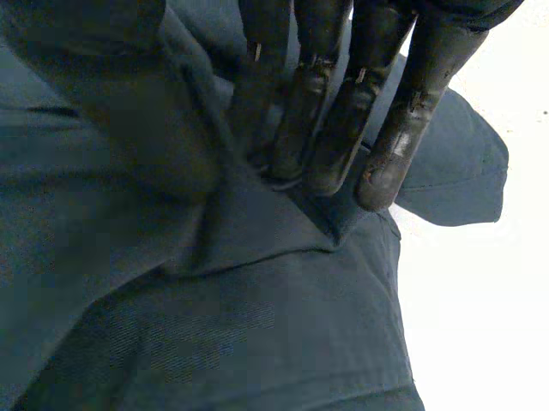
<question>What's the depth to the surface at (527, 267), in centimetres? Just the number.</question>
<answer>44.7</answer>
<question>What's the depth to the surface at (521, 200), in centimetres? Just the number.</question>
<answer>52.3</answer>
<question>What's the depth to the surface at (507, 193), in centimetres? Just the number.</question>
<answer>50.8</answer>
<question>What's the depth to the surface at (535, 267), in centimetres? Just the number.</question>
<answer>45.1</answer>
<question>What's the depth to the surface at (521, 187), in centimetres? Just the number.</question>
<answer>55.1</answer>
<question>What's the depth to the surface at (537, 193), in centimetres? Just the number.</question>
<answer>54.1</answer>
